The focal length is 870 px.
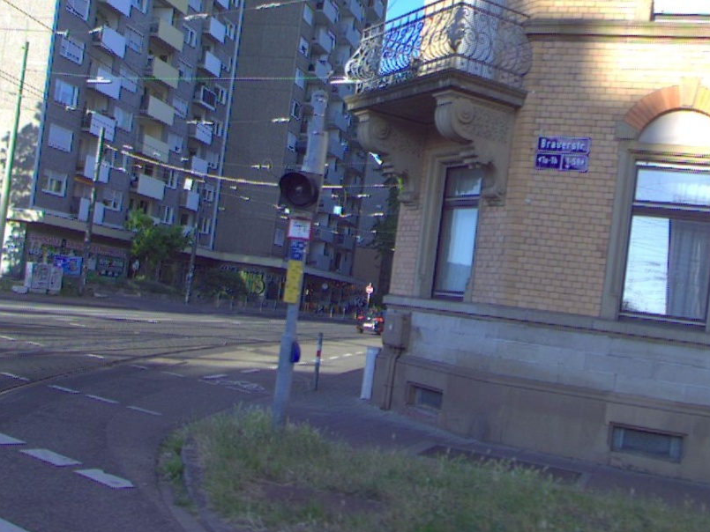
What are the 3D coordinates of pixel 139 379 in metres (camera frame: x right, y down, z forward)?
(-3.38, 1.72, 13.74)

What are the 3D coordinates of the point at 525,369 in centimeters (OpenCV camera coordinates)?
(212, 124, 1070)

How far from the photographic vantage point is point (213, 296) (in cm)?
6787

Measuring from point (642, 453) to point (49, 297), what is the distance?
35.9 m

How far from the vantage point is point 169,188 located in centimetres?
6938

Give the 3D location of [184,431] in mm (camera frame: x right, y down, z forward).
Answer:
(-1817, 1701, 9286)

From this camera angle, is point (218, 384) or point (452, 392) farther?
point (218, 384)

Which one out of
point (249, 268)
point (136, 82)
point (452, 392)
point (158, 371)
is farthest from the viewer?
point (249, 268)

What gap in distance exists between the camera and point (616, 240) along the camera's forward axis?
10.5m

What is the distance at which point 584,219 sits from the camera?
34.8 feet

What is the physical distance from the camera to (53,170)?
181ft

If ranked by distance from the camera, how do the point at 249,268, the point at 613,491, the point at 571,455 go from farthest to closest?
the point at 249,268, the point at 571,455, the point at 613,491

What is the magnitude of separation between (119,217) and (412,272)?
53143 millimetres

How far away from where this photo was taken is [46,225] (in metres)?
52.7

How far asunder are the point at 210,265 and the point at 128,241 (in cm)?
1602

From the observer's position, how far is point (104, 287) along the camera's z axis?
5550 centimetres

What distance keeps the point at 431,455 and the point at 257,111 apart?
229 feet

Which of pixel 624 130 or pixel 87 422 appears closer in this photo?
pixel 87 422

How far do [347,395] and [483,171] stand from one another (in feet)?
16.5

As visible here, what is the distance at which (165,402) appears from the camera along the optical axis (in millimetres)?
11656

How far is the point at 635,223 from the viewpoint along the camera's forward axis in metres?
10.9

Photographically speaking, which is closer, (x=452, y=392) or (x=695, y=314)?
(x=695, y=314)

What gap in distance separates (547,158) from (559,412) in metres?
3.03
